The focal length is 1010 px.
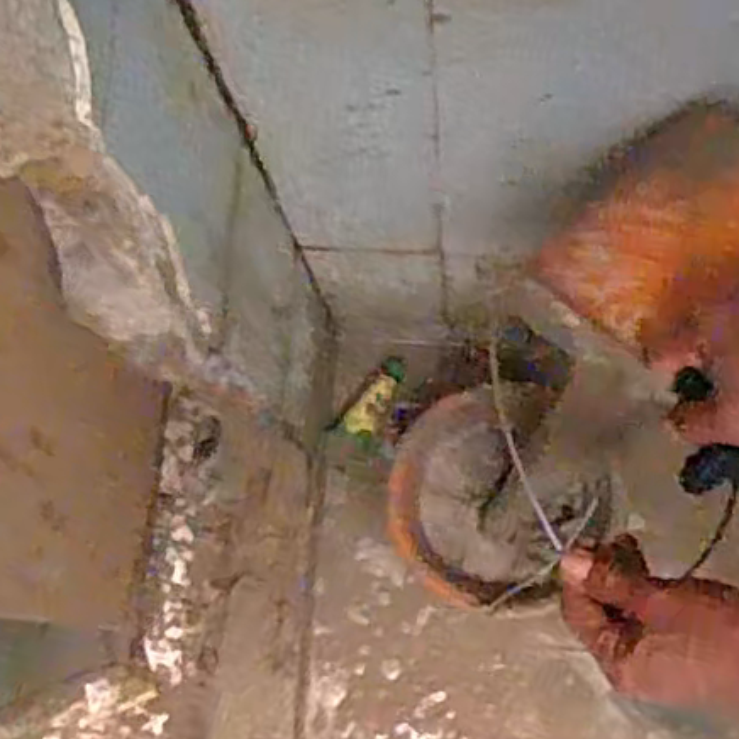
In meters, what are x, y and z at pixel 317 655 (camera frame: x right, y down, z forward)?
(-0.062, 0.340, 1.199)

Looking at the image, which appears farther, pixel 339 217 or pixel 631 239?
pixel 339 217

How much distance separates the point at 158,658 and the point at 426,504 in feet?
1.293

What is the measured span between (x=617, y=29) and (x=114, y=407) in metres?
0.839

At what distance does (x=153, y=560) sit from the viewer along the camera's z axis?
1.262m

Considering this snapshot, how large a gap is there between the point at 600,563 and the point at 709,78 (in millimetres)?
296

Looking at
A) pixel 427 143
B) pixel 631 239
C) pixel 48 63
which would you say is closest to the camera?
pixel 48 63

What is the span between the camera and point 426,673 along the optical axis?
1.199 metres

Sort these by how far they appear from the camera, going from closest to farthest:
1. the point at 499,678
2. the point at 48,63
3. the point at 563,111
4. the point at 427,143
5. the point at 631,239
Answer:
1. the point at 48,63
2. the point at 631,239
3. the point at 563,111
4. the point at 427,143
5. the point at 499,678

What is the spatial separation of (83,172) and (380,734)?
2.739 ft

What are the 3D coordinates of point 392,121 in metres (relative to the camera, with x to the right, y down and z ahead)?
(0.016, -0.172, 0.709)

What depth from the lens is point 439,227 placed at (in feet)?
2.920

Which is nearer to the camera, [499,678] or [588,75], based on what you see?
[588,75]

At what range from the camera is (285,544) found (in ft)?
3.849

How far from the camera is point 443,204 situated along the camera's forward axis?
84.7 centimetres

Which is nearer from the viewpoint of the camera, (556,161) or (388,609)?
(556,161)

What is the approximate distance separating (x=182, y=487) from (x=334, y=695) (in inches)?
12.49

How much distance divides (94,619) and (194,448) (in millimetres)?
243

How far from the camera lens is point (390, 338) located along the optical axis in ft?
4.158

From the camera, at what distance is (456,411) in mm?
1148

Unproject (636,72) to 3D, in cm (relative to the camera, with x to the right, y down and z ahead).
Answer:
(16.1, -17.9, 61.8)

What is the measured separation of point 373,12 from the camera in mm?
578

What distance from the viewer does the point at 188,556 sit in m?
1.266
